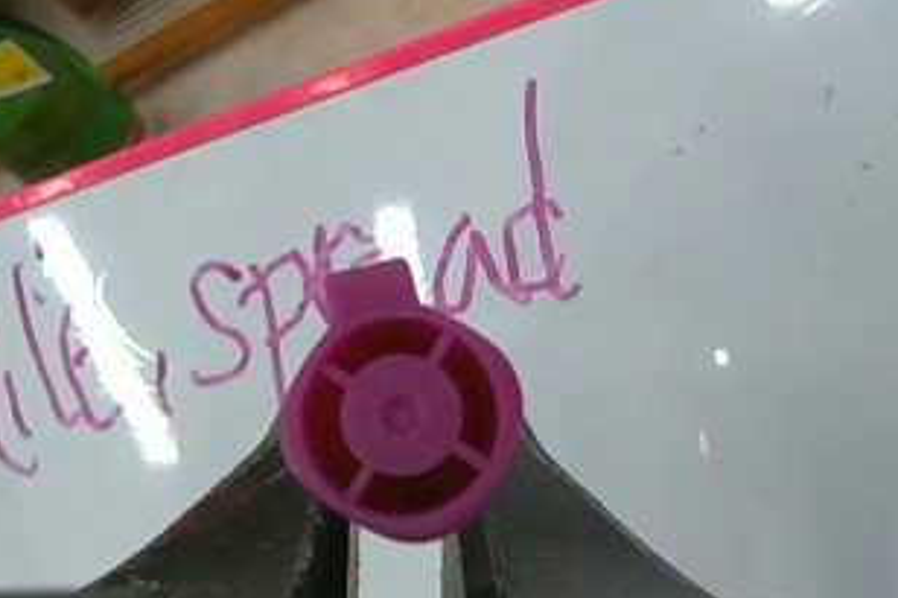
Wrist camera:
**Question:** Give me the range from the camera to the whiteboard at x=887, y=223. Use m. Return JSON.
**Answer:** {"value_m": 0.242}

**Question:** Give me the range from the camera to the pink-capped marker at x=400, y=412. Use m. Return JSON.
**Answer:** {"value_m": 0.086}

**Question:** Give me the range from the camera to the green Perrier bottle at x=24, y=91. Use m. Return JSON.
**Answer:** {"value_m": 0.529}

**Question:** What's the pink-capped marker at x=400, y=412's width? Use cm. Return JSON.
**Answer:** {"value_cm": 1.7}

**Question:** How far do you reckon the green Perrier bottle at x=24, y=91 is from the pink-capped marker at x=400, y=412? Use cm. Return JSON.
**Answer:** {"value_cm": 48.7}

